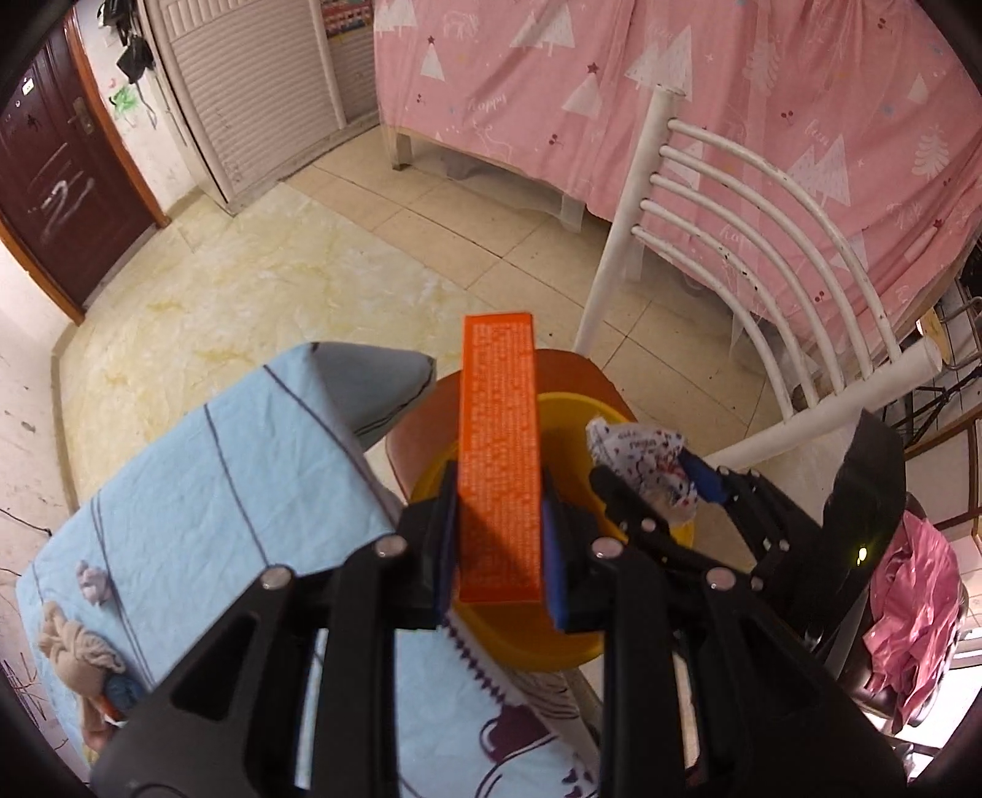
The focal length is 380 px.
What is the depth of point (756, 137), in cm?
63.3
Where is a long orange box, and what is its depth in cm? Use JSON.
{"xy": [499, 472], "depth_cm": 10.5}
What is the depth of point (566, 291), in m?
1.199
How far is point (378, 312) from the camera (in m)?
1.150
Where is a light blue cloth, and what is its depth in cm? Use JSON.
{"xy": [261, 477], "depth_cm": 18.6}
